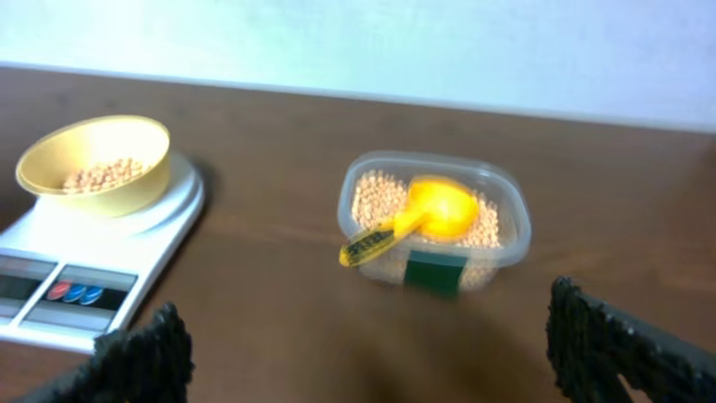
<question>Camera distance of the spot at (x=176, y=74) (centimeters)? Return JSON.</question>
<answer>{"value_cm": 63.6}</answer>
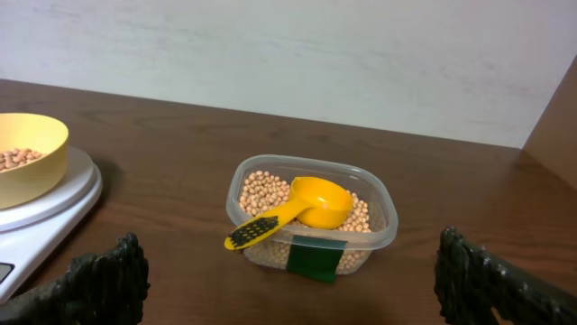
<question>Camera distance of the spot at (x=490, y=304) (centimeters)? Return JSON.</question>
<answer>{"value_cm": 6.6}</answer>
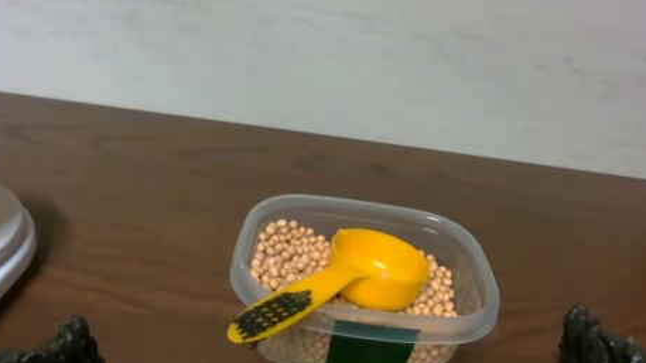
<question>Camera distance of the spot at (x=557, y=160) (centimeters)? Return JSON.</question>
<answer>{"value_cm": 63.2}</answer>
